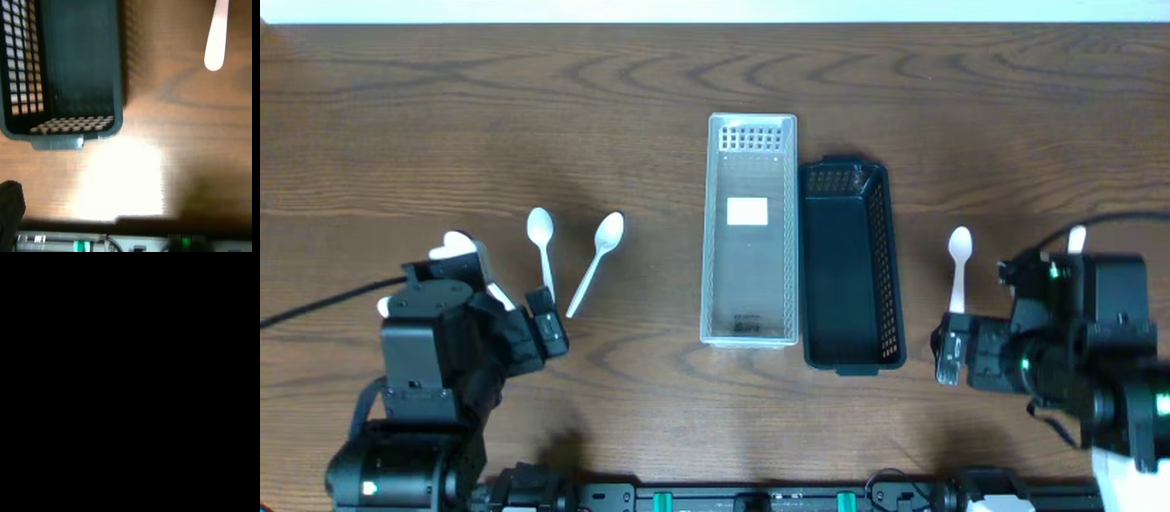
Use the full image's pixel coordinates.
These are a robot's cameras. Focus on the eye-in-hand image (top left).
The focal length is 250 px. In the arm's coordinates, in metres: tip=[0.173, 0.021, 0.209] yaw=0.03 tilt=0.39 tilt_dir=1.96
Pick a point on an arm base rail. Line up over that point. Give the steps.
Arm base rail: pixel (127, 240)
Going straight down, the gripper lands at: (164, 127)
Offset right in the picture ≈ -0.043 m
Offset up in the picture ≈ -0.139 m
Picture right, in the arm's axes = (cos(yaw), sin(yaw)) = (cos(0.03), sin(0.03)) = (1.000, 0.030)
Picture up, in the arm's axes = (-sin(yaw), cos(yaw)) = (-0.030, 1.000)
Move = offset right × picture right + offset up × picture up = -0.043 × (1.000, 0.030) + (-0.139) × (-0.030, 1.000) = (-0.039, -0.140) m
Target = tip + move = (0.173, 0.021) + (-0.039, -0.140) = (0.134, -0.119) m
Distance to move = √((-0.039)² + (-0.140)²) = 0.145 m
Lined up to begin with (within 0.02 m)? 0.145 ≥ 0.02, so no
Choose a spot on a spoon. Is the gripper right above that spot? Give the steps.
Spoon: pixel (219, 20)
Going straight down, the gripper lands at: (164, 127)
Offset right in the picture ≈ 0.062 m
Offset up in the picture ≈ 0.129 m
Picture right, in the arm's axes = (cos(yaw), sin(yaw)) = (cos(0.03), sin(0.03)) = (1.000, 0.030)
Picture up, in the arm's axes = (-sin(yaw), cos(yaw)) = (-0.030, 1.000)
Move = offset right × picture right + offset up × picture up = 0.062 × (1.000, 0.030) + 0.129 × (-0.030, 1.000) = (0.058, 0.131) m
Target = tip + move = (0.173, 0.021) + (0.058, 0.131) = (0.231, 0.152) m
Distance to move = √(0.058² + 0.131²) = 0.143 m
Lined up (within 0.02 m)? 0.143 ≥ 0.02, so no
